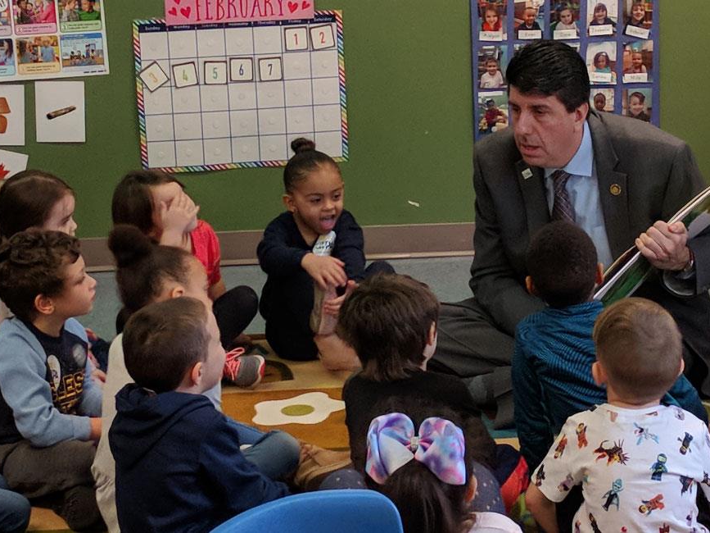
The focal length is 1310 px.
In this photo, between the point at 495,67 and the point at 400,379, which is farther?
the point at 495,67

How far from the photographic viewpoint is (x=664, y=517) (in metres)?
2.08

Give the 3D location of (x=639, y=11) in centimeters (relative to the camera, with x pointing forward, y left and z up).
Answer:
(434, -95, 85)

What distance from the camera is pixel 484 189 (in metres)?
3.30

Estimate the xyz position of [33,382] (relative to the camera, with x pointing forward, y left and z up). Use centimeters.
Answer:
(269, 66, -24)

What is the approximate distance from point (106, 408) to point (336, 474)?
48 centimetres

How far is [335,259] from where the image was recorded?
3522mm

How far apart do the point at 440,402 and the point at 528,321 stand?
0.25 meters

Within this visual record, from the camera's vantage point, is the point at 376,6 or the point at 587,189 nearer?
the point at 587,189

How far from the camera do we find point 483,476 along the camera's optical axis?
2.32m

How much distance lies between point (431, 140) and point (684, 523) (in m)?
2.56

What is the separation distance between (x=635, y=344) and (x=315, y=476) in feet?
2.88

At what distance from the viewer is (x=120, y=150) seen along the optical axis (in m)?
4.52

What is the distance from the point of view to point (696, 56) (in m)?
4.38

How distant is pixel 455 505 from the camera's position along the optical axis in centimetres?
202

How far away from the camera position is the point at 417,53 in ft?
14.5

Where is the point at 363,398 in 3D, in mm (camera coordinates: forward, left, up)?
(2494, -16, -253)

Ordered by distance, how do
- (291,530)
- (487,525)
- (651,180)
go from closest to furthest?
(291,530)
(487,525)
(651,180)

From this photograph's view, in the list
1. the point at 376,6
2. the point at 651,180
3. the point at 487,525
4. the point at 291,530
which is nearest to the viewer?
the point at 291,530

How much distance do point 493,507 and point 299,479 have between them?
0.60m

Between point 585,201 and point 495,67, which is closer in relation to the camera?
point 585,201

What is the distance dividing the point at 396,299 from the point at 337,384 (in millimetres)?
998

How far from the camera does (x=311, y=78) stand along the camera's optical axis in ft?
14.6
